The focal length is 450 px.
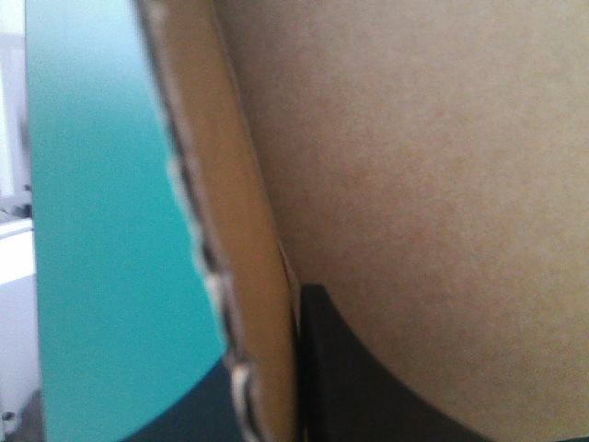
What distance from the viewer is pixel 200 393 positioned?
71 millimetres

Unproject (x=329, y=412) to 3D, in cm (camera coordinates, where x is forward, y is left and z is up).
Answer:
(6.5, -0.5, -3.0)

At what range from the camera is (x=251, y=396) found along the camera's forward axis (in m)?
0.07

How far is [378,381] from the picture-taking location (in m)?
0.07

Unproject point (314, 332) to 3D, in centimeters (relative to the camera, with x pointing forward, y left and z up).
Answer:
(9.1, -0.5, -2.7)

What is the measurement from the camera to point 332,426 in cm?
6.1

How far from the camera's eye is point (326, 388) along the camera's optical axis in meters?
0.07

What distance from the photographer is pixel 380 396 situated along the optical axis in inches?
2.71

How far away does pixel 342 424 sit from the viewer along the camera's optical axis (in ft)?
0.20

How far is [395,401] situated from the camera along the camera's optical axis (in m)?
0.07

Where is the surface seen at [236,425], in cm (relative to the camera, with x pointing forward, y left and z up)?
(6.1, 0.7, -3.0)

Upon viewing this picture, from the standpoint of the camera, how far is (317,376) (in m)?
0.08
